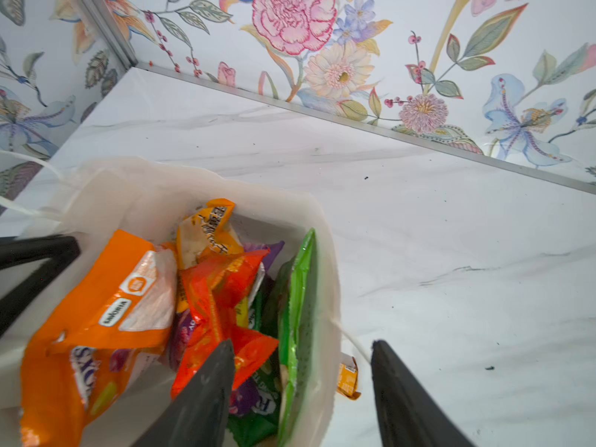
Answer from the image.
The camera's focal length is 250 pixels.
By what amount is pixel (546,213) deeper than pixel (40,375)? About 12.4 inches.
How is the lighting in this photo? Bright and fairly even
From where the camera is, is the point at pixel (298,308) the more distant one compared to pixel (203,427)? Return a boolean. True
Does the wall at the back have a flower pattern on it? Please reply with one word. Yes
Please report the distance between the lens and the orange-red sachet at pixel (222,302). About 6.7 inches.
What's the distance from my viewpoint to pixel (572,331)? About 15.1 inches.
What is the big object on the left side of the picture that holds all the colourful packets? A white, open-topped bag or container
